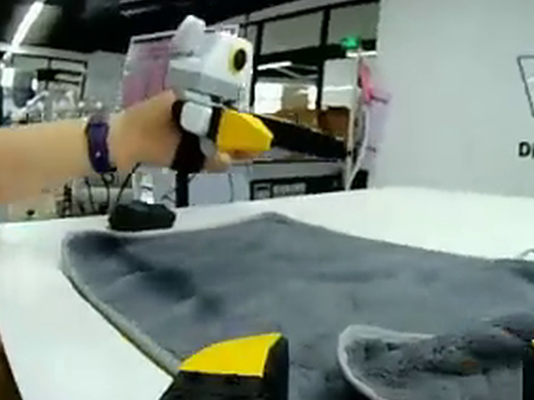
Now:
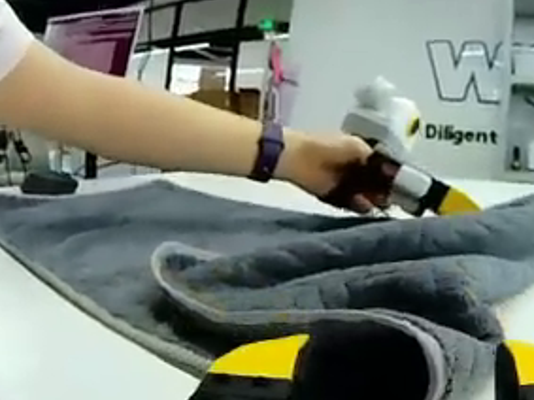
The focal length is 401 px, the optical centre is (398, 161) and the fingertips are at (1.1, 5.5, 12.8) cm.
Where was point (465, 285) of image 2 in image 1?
out of view
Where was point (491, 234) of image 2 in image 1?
out of view
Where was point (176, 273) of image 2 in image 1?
[364, 364]
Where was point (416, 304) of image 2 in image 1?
out of view
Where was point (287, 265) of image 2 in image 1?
[505, 345]
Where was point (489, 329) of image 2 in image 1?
out of view
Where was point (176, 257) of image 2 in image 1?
[361, 343]
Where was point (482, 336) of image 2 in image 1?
out of view
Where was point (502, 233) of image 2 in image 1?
out of view
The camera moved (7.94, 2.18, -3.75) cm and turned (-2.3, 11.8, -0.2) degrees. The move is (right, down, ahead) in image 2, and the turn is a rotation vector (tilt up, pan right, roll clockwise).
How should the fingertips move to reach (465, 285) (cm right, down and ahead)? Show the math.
Same point in image 1: out of view, so can't triangulate
Depth ≈ 18.3 cm
Right of the camera ≈ 3.1 cm
Down from the camera ≈ 5.9 cm
Offset = (right, down, depth) - fingertips = (3.1, 5.9, 18.3) - (1.1, 5.5, 12.8) = (2.0, 0.4, 5.5) cm
Between the fingers? no
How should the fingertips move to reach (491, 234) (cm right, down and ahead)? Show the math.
Same point in image 1: out of view, so can't triangulate
Depth ≈ 30.2 cm
Right of the camera ≈ 7.2 cm
Down from the camera ≈ 5.7 cm
Offset = (right, down, depth) - fingertips = (7.2, 5.7, 30.2) - (1.1, 5.5, 12.8) = (6.1, 0.2, 17.4) cm
Between the fingers? no
